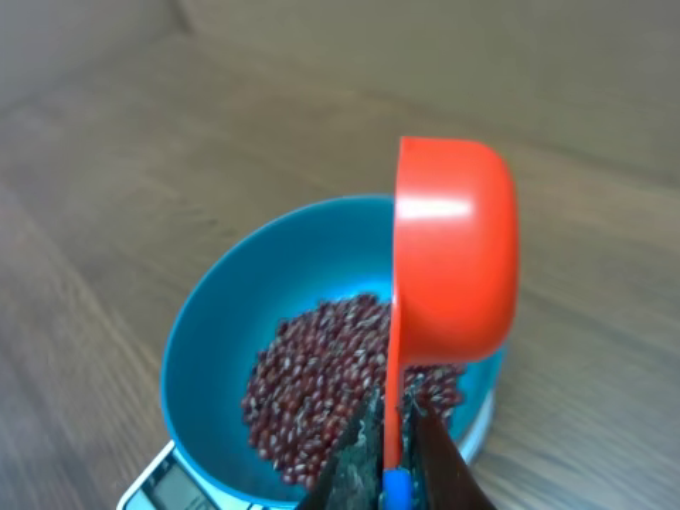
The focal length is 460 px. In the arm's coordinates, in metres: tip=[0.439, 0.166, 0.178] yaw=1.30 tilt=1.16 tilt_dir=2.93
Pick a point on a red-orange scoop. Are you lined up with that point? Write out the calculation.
Red-orange scoop: pixel (456, 207)
Spot straight below the gripper: below the image
Gap right in the image ≈ 0.015 m
Gap up in the image ≈ 0.037 m
Image right, in the arm's axes = (cos(yaw), sin(yaw)) = (cos(1.30), sin(1.30)) = (0.267, 0.964)
Image up, in the arm's axes = (-sin(yaw), cos(yaw)) = (-0.964, 0.267)
Move = gap right * image right + gap up * image up = 0.015 * (0.267, 0.964) + 0.037 * (-0.964, 0.267) = (-0.032, 0.024) m
New position = tip + move = (0.439, 0.166) + (-0.032, 0.024) = (0.407, 0.190) m
Distance to move = sqrt((-0.032)^2 + 0.024^2) = 0.040 m
Lined up (within 0.02 m)? 0.040 >= 0.02, so no
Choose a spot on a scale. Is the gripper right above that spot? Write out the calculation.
Scale: pixel (170, 488)
Spot straight below the gripper: below the image
Gap right in the image ≈ -0.162 m
Gap up in the image ≈ 0.037 m
Image right, in the arm's axes = (cos(yaw), sin(yaw)) = (cos(1.30), sin(1.30)) = (0.267, 0.964)
Image up, in the arm's axes = (-sin(yaw), cos(yaw)) = (-0.964, 0.267)
Move = gap right * image right + gap up * image up = -0.162 * (0.267, 0.964) + 0.037 * (-0.964, 0.267) = (-0.079, -0.146) m
New position = tip + move = (0.439, 0.166) + (-0.079, -0.146) = (0.360, 0.020) m
Distance to move = sqrt((-0.079)^2 + (-0.146)^2) = 0.166 m
Lined up (within 0.02 m)? 0.166 >= 0.02, so no
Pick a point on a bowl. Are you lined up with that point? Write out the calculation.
Bowl: pixel (315, 257)
Spot straight below the gripper: below the image
Gap right in the image ≈ -0.075 m
Gap up in the image ≈ 0.156 m
Image right, in the arm's axes = (cos(yaw), sin(yaw)) = (cos(1.30), sin(1.30)) = (0.267, 0.964)
Image up, in the arm's axes = (-sin(yaw), cos(yaw)) = (-0.964, 0.267)
Move = gap right * image right + gap up * image up = -0.075 * (0.267, 0.964) + 0.156 * (-0.964, 0.267) = (-0.170, -0.031) m
New position = tip + move = (0.439, 0.166) + (-0.170, -0.031) = (0.269, 0.135) m
Distance to move = sqrt((-0.170)^2 + (-0.031)^2) = 0.173 m
Lined up (within 0.02 m)? 0.173 >= 0.02, so no
